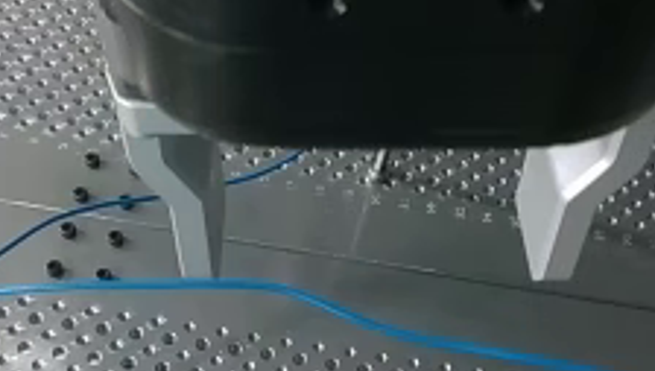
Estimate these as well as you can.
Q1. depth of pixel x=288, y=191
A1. 614 mm

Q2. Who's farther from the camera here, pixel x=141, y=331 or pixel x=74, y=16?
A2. pixel x=74, y=16

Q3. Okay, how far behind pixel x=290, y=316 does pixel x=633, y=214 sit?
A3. 97 mm

